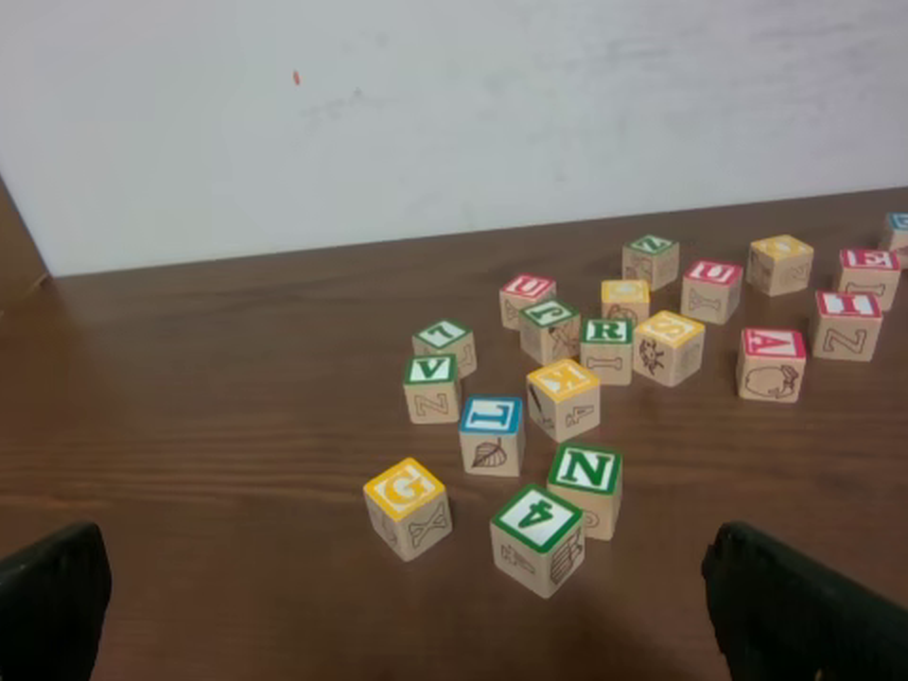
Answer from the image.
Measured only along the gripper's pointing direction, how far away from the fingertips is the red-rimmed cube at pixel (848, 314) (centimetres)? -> about 24.8 cm
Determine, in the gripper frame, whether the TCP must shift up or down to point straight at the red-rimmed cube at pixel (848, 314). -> down
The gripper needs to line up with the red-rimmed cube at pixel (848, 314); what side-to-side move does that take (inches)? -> 10.0 in to the right
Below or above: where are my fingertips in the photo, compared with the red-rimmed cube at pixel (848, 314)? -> below
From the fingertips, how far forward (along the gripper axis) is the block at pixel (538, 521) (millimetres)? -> about 132 mm
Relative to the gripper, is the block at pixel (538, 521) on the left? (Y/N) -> N
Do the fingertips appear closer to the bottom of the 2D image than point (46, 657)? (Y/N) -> N
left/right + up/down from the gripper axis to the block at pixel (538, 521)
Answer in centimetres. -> 5.9 cm to the right, then 11.3 cm down
